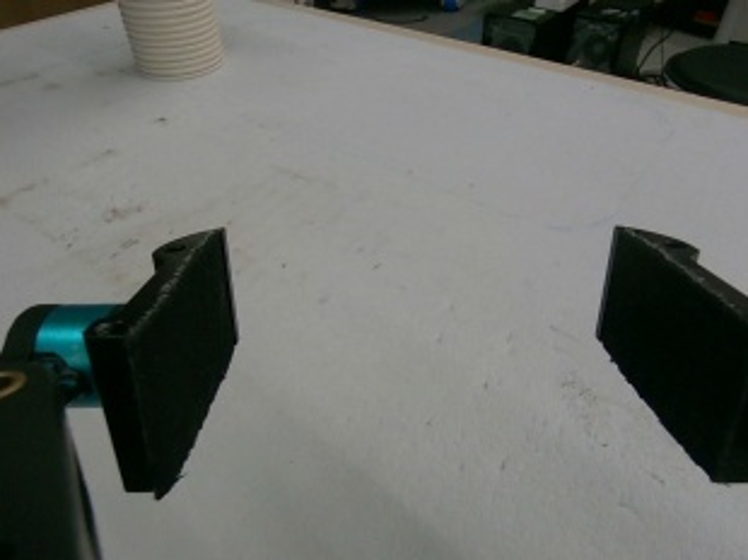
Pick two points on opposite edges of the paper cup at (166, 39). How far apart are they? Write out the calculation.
Physical size ≈ 7.0 cm
Edges: (129, 39), (220, 39)
Size in the image = 220 - 129 = 91 px
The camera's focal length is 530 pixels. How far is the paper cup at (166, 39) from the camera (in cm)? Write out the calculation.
Distance = focal length * physical size / size in the image = 530 * 7.0 / 91 = 40.8 cm
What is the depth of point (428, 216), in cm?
27.7
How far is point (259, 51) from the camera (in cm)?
46.5
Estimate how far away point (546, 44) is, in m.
1.489
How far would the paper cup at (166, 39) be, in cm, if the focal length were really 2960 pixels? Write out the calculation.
Distance = focal length * physical size / size in the image = 2960 * 7.0 / 91 = 227.7 cm
